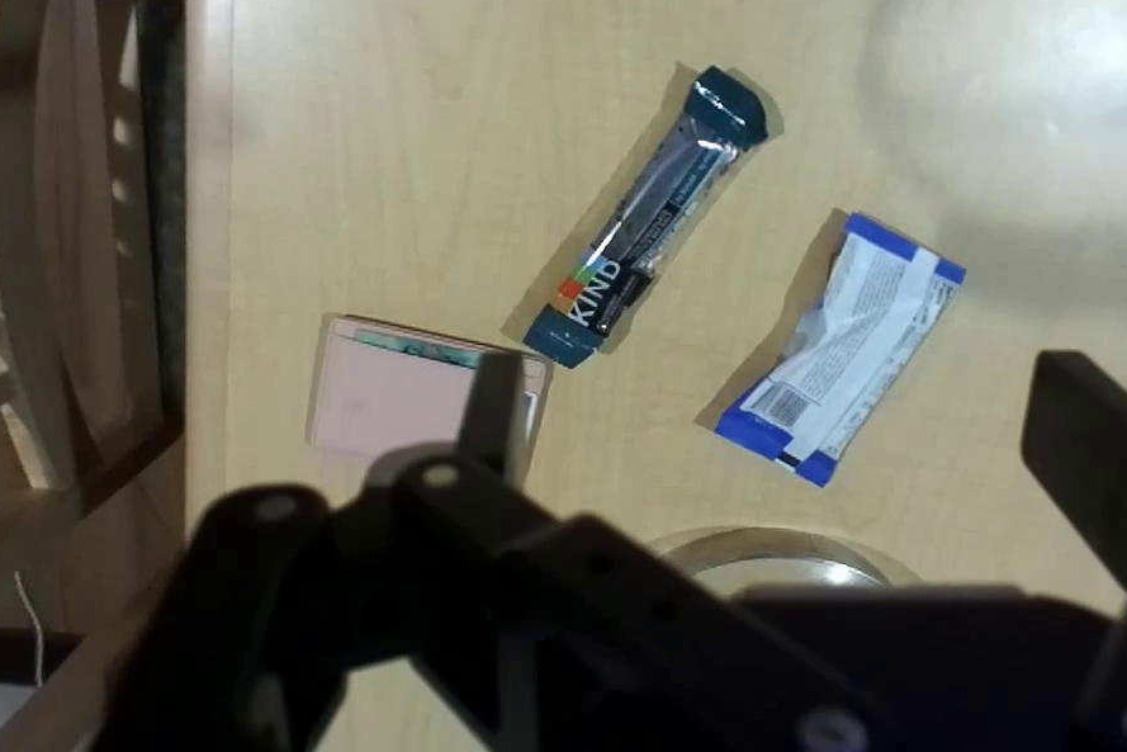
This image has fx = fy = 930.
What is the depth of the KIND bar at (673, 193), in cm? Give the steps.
Real span ≈ 15.9 cm
Opposite edges: (560, 362), (745, 87)
Span in pixels = √((745 - 560)² + (362 - 87)²) = 331 px
Distance = focal length × real span / span in pixels = 930 × 15.9 / 331 = 44.7 cm
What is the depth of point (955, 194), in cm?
46.8
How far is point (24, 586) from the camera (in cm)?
143.3
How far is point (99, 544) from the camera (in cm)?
142.5
